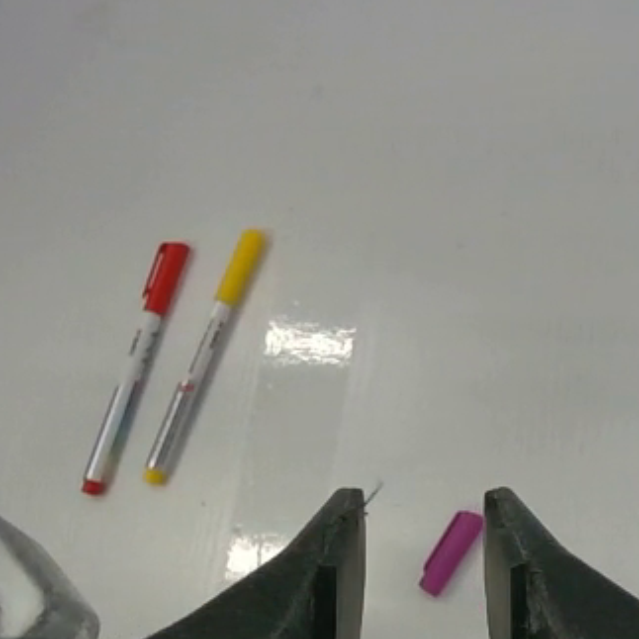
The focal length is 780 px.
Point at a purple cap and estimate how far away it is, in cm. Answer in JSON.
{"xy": [457, 541], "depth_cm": 34.9}
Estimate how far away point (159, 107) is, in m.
0.45
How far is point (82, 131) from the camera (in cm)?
46.0
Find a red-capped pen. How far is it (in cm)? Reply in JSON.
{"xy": [171, 258], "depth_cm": 41.7}
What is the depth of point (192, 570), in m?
0.38
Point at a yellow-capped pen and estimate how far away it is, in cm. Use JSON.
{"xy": [250, 248], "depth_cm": 40.9}
